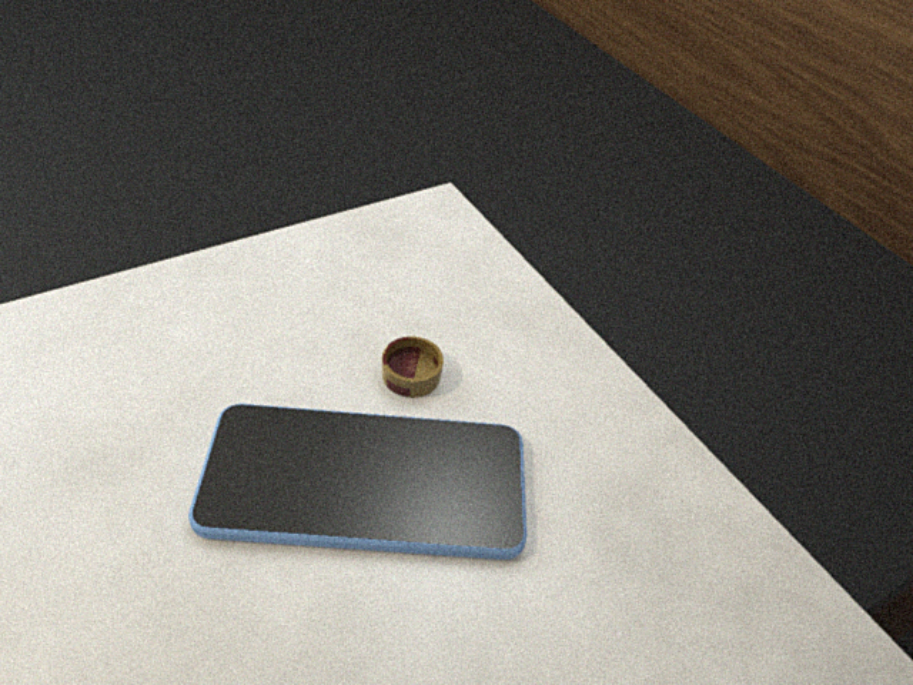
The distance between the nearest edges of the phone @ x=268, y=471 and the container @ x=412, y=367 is 0.7 inches.
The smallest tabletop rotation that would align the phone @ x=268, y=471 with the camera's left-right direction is 1 degree.
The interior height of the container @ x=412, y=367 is 0.4 inches.
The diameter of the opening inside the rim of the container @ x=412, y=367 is 1.2 inches.
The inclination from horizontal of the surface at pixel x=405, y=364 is 0 degrees.
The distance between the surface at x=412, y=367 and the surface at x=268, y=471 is 4.1 inches.
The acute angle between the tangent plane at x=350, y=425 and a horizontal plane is 0 degrees.
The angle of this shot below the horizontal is 46 degrees.
